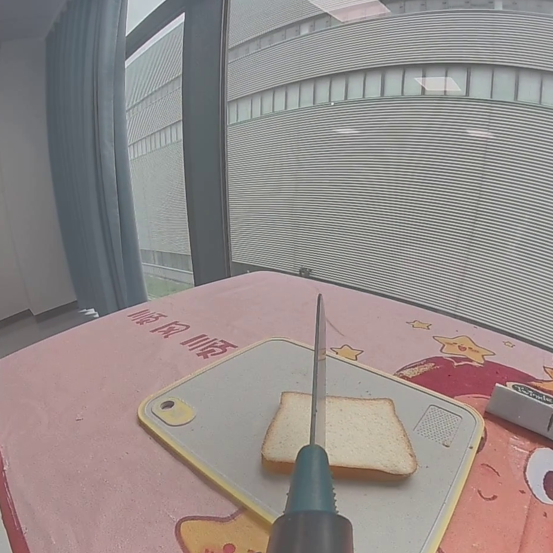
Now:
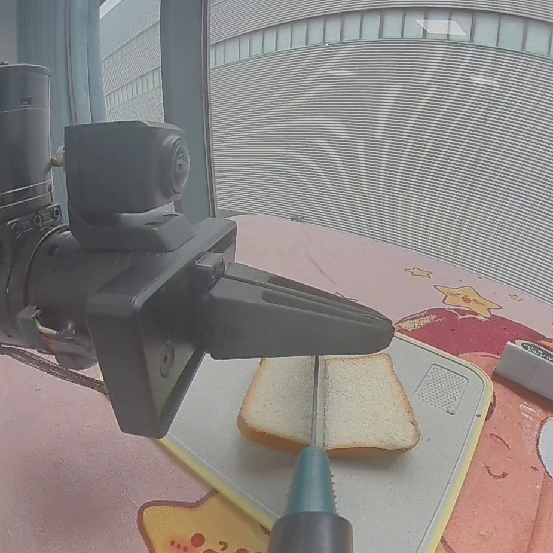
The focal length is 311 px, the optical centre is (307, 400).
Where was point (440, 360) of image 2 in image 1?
[437, 401]
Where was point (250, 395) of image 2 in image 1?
[272, 430]
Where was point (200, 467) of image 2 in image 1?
[231, 488]
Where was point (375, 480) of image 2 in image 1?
[380, 501]
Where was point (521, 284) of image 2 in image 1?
[518, 330]
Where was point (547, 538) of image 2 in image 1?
[535, 550]
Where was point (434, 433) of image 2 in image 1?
[431, 462]
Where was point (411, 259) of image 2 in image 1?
[412, 312]
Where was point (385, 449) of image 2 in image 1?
[389, 473]
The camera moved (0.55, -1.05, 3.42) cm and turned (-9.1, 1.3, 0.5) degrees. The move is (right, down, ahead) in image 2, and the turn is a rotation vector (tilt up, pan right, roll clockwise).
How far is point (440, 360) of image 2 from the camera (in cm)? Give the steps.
Same point in image 1: (437, 401)
Lens distortion: too large to triangulate
Depth ≈ 24.1 cm
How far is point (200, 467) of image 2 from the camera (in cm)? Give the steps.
Same point in image 1: (231, 488)
Lens distortion: small
Corrected for the turn = (231, 488) rotated by (9.1, -1.3, -0.5) degrees = (227, 438)
Shift in y = 438 − 467 = -29 px
Pixels from centre = 438 − 400 = 38 px
Depth = (focal length × move down − pixels from centre × move ahead) ÷ shift = (311 × (-1.05) − 38 × 3.42) ÷ (-29) = (-326.55 − 129.96) ÷ (-29) = -456.51 ÷ (-29) = 15.7 cm
